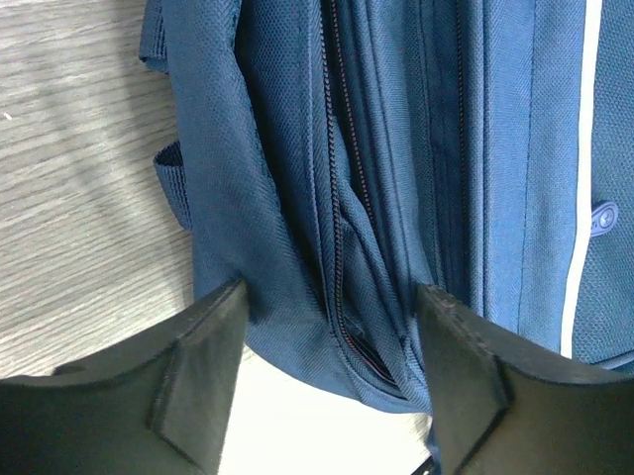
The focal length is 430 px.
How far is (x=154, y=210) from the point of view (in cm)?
17.1

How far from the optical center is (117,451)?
65 millimetres

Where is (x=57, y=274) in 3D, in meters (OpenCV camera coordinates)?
(-0.093, 0.013, 0.157)

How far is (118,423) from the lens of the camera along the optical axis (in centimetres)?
6.4

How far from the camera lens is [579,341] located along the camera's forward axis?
0.627 feet

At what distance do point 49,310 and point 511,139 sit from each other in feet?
0.567

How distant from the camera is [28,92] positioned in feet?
0.466

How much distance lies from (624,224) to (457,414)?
14.4 centimetres

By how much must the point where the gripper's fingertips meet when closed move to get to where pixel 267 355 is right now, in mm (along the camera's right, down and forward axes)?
(-23, 28, 20)

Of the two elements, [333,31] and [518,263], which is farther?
[518,263]

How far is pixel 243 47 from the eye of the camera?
0.380ft

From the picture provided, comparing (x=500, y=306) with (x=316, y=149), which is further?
(x=500, y=306)

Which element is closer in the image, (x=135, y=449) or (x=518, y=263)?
(x=135, y=449)

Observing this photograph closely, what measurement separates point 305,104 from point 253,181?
1.02 inches

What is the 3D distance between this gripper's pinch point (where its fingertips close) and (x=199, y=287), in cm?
5.2

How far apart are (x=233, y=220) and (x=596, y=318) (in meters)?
0.172

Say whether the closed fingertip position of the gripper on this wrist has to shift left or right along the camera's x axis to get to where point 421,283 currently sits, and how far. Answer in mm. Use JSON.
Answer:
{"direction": "right", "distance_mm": 32}

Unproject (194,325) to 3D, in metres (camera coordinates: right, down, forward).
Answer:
(-0.028, 0.020, 0.101)

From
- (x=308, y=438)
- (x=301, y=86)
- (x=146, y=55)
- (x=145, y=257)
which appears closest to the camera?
(x=301, y=86)

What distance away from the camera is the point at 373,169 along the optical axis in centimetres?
13.3

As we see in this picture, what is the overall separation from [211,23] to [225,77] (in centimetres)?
1.3

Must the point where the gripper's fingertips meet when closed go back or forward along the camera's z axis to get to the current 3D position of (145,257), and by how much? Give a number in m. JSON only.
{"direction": "forward", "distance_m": 0.023}

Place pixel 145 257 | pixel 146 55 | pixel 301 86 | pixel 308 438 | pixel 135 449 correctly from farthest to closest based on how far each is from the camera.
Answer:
pixel 308 438, pixel 145 257, pixel 146 55, pixel 301 86, pixel 135 449

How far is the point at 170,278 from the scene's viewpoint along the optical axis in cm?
18.0

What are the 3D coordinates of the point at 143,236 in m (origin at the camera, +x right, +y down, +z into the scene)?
(-0.068, -0.001, 0.171)

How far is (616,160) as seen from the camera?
179mm

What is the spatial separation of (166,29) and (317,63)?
4.4cm
